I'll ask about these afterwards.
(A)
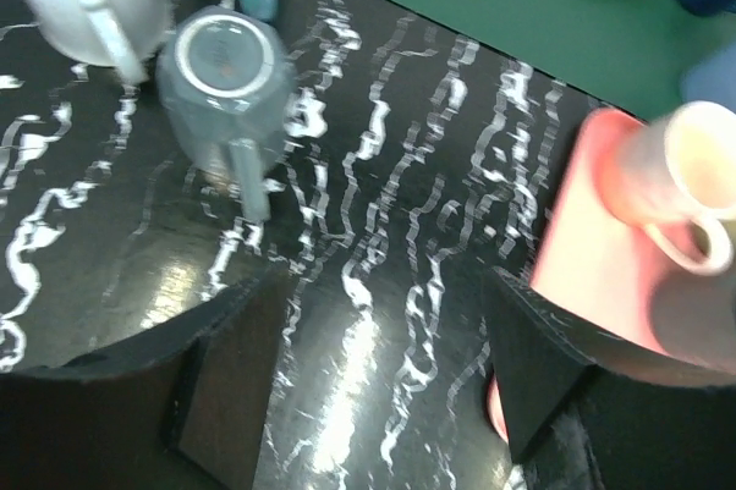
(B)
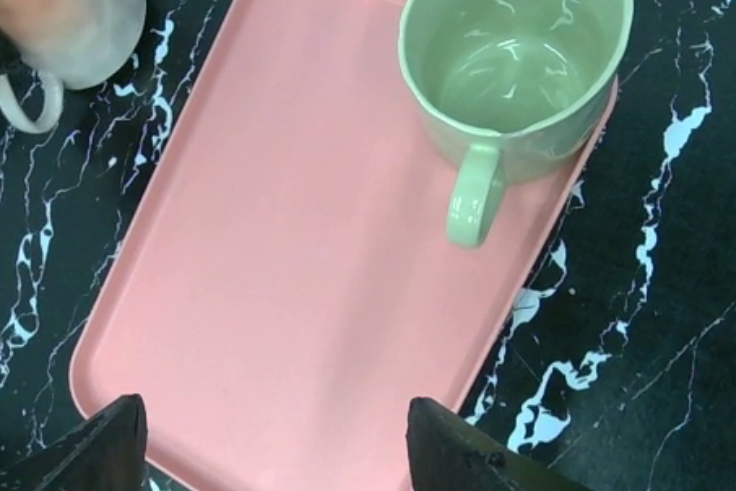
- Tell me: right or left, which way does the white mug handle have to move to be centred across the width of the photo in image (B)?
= right
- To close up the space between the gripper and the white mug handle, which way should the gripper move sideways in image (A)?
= left
